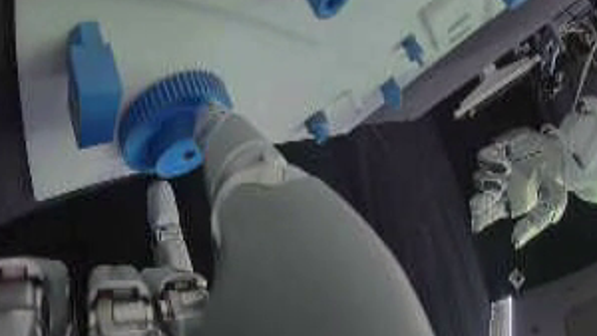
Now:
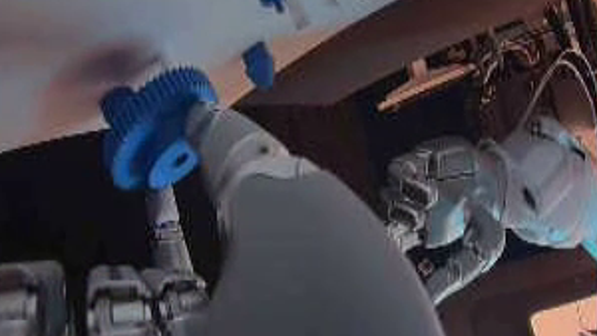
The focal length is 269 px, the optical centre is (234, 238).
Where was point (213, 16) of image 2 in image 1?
[378, 65]
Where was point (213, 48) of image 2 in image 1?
[369, 83]
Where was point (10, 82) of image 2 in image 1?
[284, 97]
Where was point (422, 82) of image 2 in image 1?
[494, 83]
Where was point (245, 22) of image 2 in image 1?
[389, 66]
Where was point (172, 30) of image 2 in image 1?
[358, 74]
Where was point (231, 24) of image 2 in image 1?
[383, 68]
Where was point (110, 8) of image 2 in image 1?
[343, 63]
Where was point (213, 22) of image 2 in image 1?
[376, 68]
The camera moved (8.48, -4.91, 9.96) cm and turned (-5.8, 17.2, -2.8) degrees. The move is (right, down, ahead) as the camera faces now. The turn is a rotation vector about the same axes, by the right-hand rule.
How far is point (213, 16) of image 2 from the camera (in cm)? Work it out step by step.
Same point in image 1: (378, 65)
Lens distortion: too large to triangulate
Estimated depth ≈ 12.6 cm
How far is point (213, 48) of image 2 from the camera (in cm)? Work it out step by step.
Same point in image 1: (369, 83)
Lens distortion: too large to triangulate
Estimated depth ≈ 16.0 cm
